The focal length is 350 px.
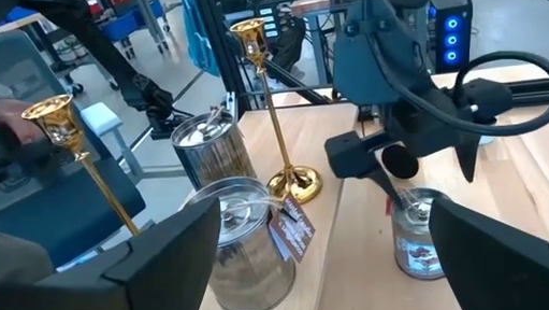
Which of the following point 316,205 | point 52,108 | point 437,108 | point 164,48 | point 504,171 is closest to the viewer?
point 52,108

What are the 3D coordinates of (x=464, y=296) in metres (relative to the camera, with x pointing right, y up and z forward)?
(0.049, -0.036, 0.086)

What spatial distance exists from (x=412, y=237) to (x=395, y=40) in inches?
9.67

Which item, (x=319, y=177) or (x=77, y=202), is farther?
(x=77, y=202)

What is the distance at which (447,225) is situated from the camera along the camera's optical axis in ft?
0.31

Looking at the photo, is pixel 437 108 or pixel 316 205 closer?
pixel 437 108

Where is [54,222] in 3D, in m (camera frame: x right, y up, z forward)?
(-0.786, -0.240, 1.293)

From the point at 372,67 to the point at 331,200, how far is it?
0.16m

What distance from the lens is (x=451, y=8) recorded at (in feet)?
7.78

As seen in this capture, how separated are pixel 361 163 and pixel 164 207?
192.1 centimetres

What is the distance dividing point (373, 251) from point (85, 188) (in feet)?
4.28

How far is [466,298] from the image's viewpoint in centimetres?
8.5

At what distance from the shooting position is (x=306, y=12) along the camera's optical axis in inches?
75.41

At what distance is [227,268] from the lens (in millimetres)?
260

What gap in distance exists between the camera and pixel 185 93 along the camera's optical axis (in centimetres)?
347.0

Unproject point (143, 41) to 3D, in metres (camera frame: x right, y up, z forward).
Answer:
(-1.919, 1.670, 5.237)

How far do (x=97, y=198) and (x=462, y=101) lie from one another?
1.36m

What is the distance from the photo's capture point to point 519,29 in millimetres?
2899

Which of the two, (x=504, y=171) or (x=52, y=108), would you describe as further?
(x=504, y=171)

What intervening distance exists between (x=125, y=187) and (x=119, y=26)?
393.5 cm

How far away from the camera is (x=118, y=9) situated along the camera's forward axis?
4.67 m

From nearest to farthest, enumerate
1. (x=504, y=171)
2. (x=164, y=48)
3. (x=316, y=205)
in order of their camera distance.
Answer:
(x=316, y=205)
(x=504, y=171)
(x=164, y=48)

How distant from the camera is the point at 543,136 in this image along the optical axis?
578 millimetres
